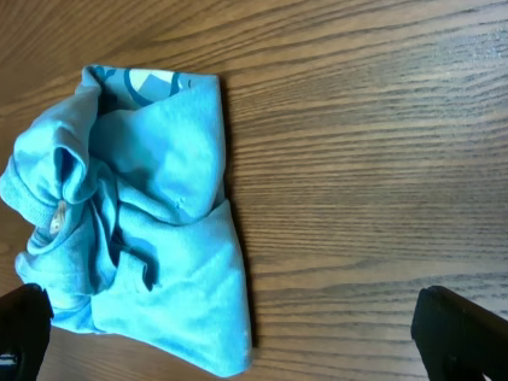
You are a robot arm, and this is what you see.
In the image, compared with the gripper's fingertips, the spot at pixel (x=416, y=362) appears lower.
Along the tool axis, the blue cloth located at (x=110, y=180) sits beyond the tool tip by 17.5 cm.
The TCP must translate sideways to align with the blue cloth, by 8.7 cm to the left.
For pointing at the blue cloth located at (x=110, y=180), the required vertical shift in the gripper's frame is down.
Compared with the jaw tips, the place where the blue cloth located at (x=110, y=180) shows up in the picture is higher.
